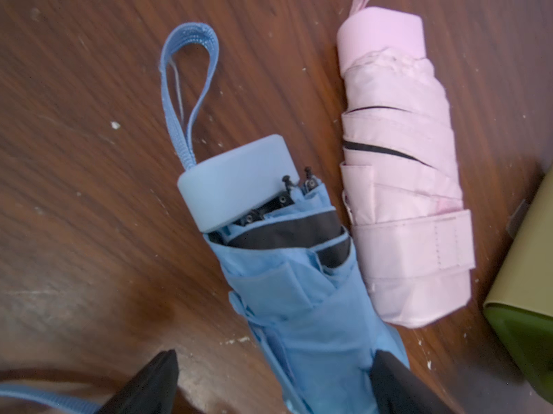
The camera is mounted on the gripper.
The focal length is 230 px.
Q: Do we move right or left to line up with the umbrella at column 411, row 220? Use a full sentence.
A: In this image, the umbrella at column 411, row 220 sits on the gripper's right.
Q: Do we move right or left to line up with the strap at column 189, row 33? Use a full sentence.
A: In this image, the strap at column 189, row 33 sits on the gripper's left.
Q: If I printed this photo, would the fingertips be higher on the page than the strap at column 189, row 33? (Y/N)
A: N.
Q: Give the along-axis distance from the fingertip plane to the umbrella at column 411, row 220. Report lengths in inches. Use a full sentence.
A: To be level with the umbrella at column 411, row 220, the gripper must still advance 2.1 inches.
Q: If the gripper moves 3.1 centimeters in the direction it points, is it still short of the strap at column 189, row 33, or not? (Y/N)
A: Y
